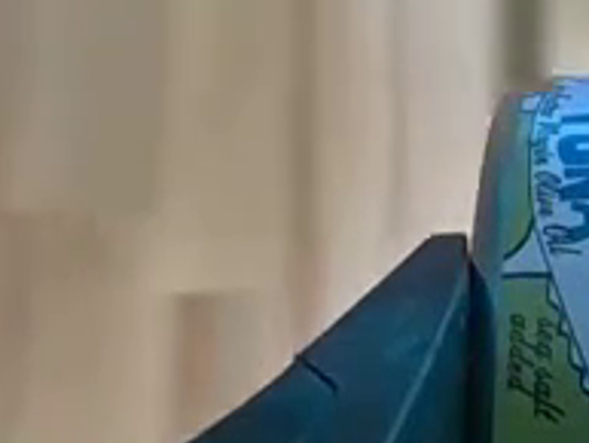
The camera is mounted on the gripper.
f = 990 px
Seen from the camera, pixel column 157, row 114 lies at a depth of 0.30 m.
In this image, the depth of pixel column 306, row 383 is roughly 0.07 m.
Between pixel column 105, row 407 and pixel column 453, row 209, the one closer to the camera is pixel column 105, row 407.
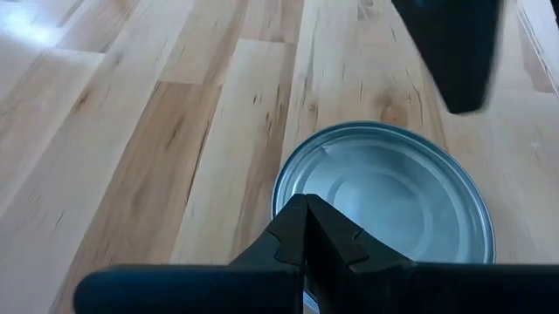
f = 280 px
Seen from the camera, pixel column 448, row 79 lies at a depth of 0.09 m.
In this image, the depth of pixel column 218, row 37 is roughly 0.20 m.
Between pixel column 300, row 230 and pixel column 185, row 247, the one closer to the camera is pixel column 300, row 230.
